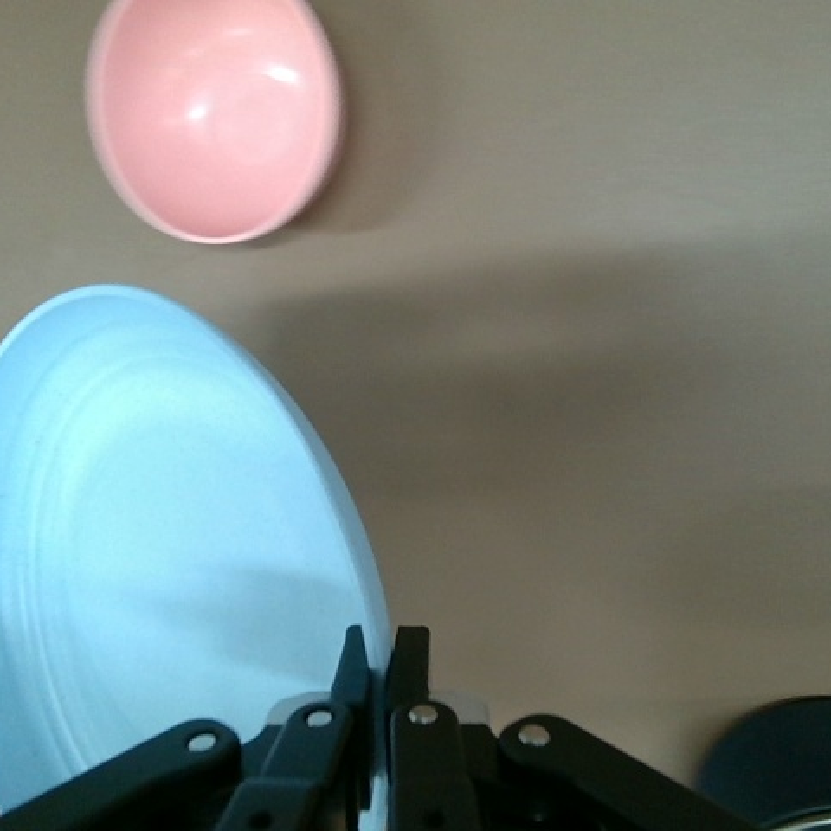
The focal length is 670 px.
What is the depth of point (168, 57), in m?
0.353
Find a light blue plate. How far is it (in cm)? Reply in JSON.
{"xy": [160, 561], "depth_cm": 21.2}
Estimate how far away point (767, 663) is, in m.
0.377
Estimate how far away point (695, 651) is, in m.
0.387
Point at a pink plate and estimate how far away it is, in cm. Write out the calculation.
Pixel: (213, 104)
Edges: (89, 122), (340, 122)
Span in the image = 340 - 89 = 251 px
Actual span ≈ 13.2 cm
Distance = focal length × actual span / span in the image = 670 × 13.2 / 251 = 35.2 cm
